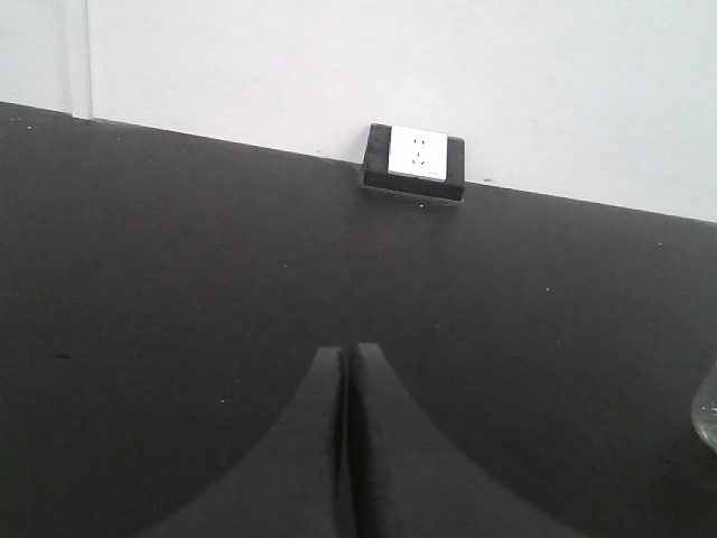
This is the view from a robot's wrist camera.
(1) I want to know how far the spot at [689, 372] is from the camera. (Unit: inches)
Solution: 20.7 in, roughly.
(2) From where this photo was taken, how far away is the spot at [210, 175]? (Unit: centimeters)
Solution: Close to 72.8 cm.
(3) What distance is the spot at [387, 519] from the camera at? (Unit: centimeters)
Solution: 6.0 cm.
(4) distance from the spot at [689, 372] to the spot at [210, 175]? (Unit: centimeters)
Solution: Just about 58.2 cm.
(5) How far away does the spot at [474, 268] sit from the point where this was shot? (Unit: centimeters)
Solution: 63.1 cm, roughly.
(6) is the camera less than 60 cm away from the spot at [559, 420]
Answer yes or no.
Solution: Yes.
